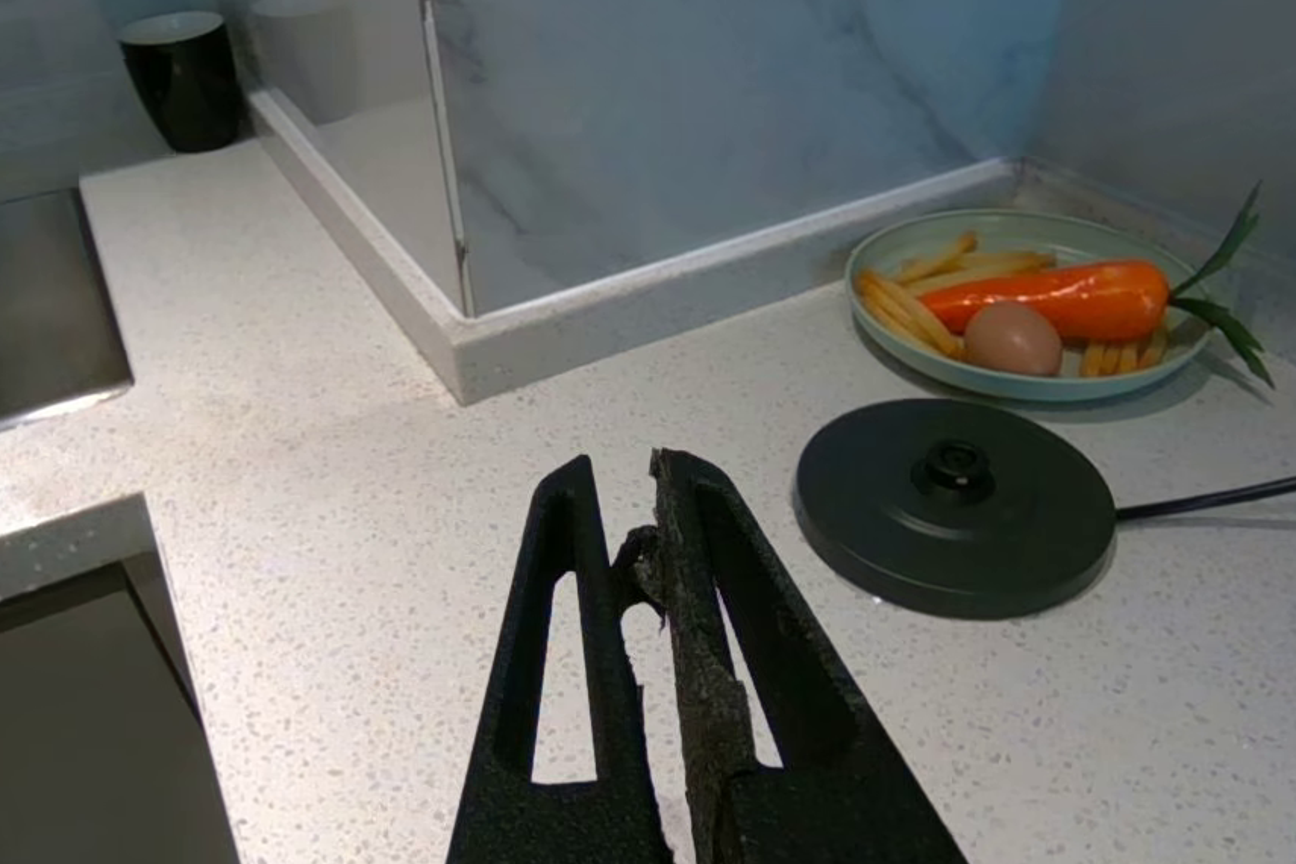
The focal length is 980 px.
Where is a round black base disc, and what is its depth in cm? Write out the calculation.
Position in the image: (952, 510)
Endpoints: (793, 491), (1115, 527)
Span in the image = √((1115 − 793)² + (527 − 491)²) = 324 px
True span ≈ 13.4 cm
Distance from the camera = focal length × true span / span in the image = 980 × 13.4 / 324 = 40.5 cm
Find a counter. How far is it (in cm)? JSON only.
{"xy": [352, 416], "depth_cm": 53.7}
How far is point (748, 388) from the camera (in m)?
0.531
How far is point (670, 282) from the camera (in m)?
0.556
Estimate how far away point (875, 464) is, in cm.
44.8
